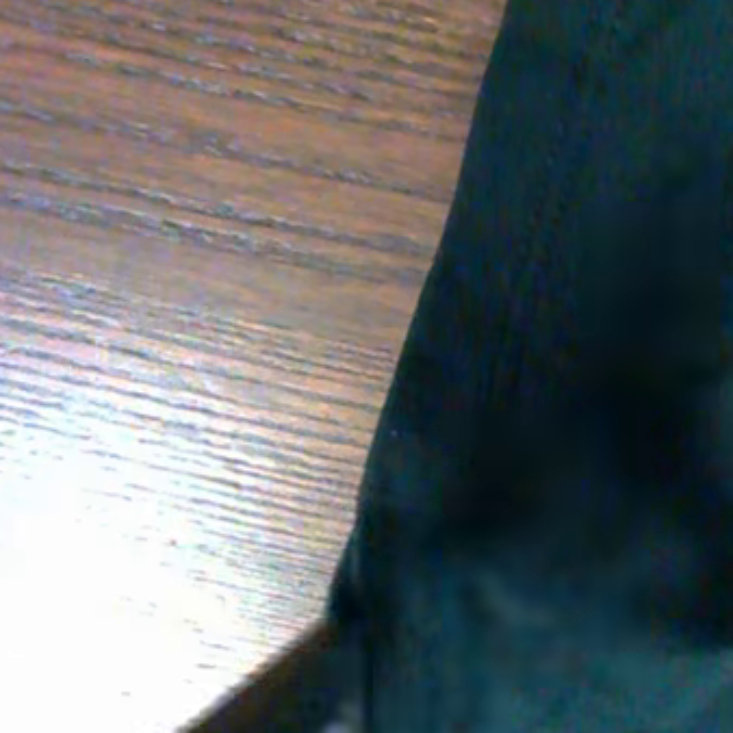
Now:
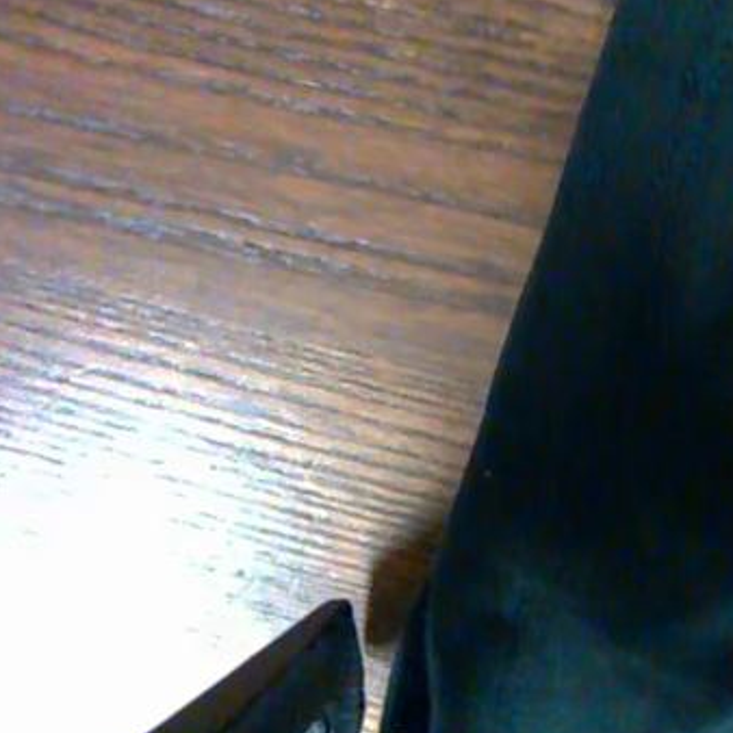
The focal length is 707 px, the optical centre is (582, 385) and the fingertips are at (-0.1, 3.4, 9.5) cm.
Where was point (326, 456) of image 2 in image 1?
[252, 426]
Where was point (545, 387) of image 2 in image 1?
[457, 353]
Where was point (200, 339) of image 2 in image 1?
[124, 316]
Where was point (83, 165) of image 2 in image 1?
out of view
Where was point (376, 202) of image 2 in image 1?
[290, 181]
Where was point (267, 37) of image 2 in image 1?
[176, 21]
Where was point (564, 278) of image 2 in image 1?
[468, 251]
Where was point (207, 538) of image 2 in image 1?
[138, 510]
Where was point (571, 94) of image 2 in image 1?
[473, 75]
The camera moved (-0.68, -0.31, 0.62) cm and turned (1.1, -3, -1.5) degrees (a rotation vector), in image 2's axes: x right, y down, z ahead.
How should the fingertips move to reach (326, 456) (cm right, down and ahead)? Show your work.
In image 1: (252, 426)
Lens distortion: small
Without the rotation = (252, 426) rotated by (-1.1, 3, 1.5) degrees = (295, 431)
Shift in x = 295 − 326 = -31 px
Pixels from centre = 295 − 582 = -287 px
Depth = (focal length × move right − pixels from centre × move ahead) / shift = (707 × (-0.68) − (-287) × 0.62) / (-31) = (-480.76 − (-177.94)) / (-31) = -302.82 / (-31) = 9.8 cm
Right of the camera = (x − centre x) × depth / focal length = (326 − 582) × 9.8 / 707 = -3.5 cm
Down from the camera = (y − centre y) × depth / focal length = (456 − 385) × 9.8 / 707 = 1.0 cm
Offset = (right, down, depth) − fingertips = (-3.5, 1.0, 9.8) − (-0.1, 3.4, 9.5) = (-3.4, -2.4, 0.3) cm
Would the fingertips close on that exact spot? no
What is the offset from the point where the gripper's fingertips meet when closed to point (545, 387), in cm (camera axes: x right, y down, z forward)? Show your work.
In image 1: (457, 353)
Lens distortion: small
Without the rotation = (457, 353) rotated by (-1.1, 3, 1.5) degrees = (496, 364)
Shift in x = 496 − 545 = -49 px
Pixels from centre = 496 − 582 = -86 px
Depth = (focal length × move right − pixels from centre × move ahead) / shift = (707 × (-0.68) − (-86) × 0.62) / (-49) = (-480.76 − (-53.32)) / (-49) = -427.44 / (-49) = 8.7 cm
Right of the camera = (x − centre x) × depth / focal length = (545 − 582) × 8.7 / 707 = -0.5 cm
Down from the camera = (y − centre y) × depth / focal length = (387 − 385) × 8.7 / 707 = 0.0 cm
Offset = (right, down, depth) − fingertips = (-0.5, 0.0, 8.7) − (-0.1, 3.4, 9.5) = (-0.4, -3.4, -0.8) cm
Would the fingertips close on that exact spot? no
